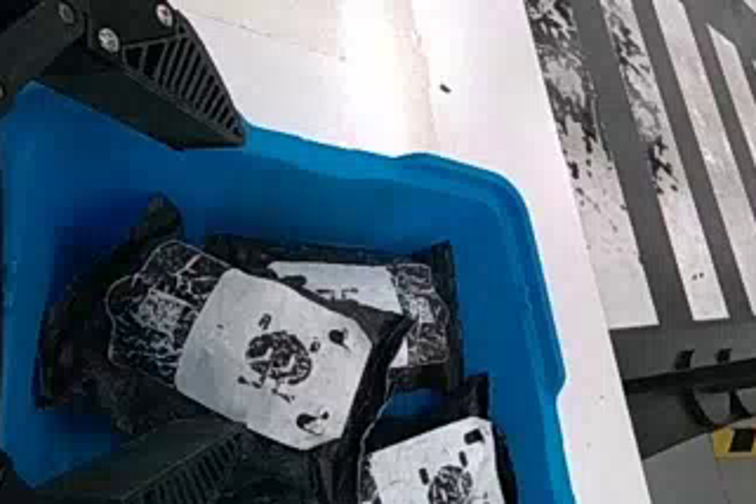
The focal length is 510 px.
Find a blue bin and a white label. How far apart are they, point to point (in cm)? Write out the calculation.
Blue bin: at (281, 189), depth ≈ 22.6 cm
White label: at (274, 352), depth ≈ 19.1 cm
Offset in the image plane ≈ 6.8 cm
Depth offset = 22.6 - 19.1 = 3.5 cm
Straight-line distance = √(offset in the image plane² + depth offset²) = √(6.8² + 3.5²) = 7.6 cm
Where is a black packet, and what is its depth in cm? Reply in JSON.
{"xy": [401, 283], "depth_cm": 27.0}
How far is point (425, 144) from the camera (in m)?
0.364
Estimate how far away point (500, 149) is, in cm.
41.6
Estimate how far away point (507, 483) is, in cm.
25.4
